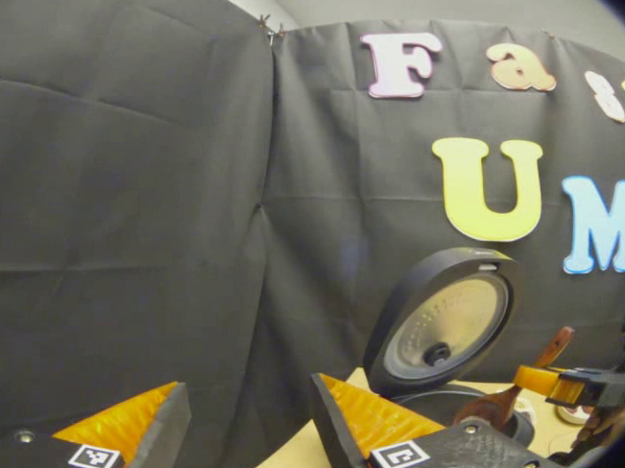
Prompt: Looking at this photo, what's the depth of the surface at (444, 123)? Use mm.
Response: 842 mm, roughly.

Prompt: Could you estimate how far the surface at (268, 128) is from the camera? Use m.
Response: I'd estimate 1.012 m.

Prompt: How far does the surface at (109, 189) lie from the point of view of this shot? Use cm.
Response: About 52.2 cm from the camera.

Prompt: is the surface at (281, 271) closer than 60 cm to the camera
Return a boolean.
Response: false

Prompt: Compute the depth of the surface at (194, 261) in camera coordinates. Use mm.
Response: Its depth is about 726 mm.

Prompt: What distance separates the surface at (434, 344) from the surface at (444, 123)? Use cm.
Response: roughly 73.9 cm

